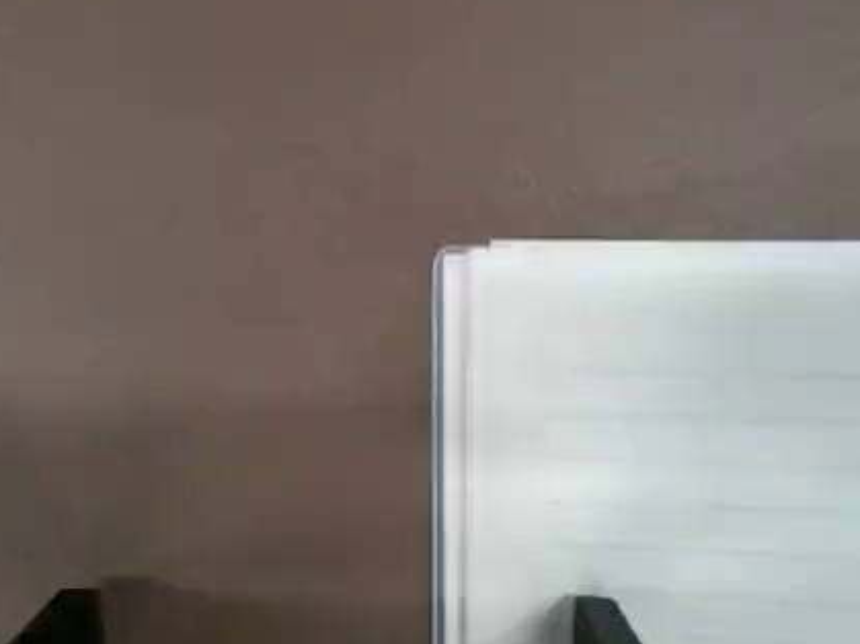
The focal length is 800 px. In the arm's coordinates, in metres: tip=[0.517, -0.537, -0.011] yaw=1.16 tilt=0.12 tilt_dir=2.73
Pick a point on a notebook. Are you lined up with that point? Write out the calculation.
Notebook: at (764, 446)
Going straight down, the gripper lands at: (341, 603)
Gap right in the image: about 0.078 m
Gap up in the image: about 0.033 m
Image right, in the arm's axes = (cos(yaw), sin(yaw)) = (cos(1.16), sin(1.16)) = (0.399, 0.917)
Image up, in the arm's axes = (-sin(yaw), cos(yaw)) = (-0.917, 0.399)
Move = gap right * image right + gap up * image up = 0.078 * (0.399, 0.917) + 0.033 * (-0.917, 0.399) = (0.001, 0.085) m
Target = tip + move = (0.517, -0.537) + (0.001, 0.085) = (0.518, -0.452) m
Distance to move = sqrt(0.001^2 + 0.085^2) = 0.085 m
Lined up (within 0.02 m)? 0.085 >= 0.02, so no
